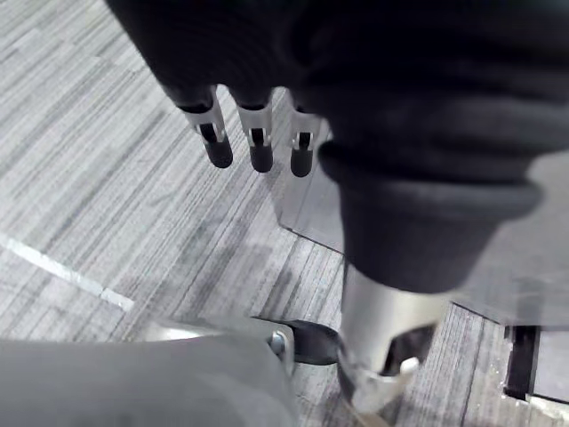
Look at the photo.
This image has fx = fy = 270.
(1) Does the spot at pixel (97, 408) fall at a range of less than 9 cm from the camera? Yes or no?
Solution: No.
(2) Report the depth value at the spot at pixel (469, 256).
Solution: Approx. 10.3 cm.
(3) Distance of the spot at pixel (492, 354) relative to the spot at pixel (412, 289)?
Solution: Approx. 56.7 cm.
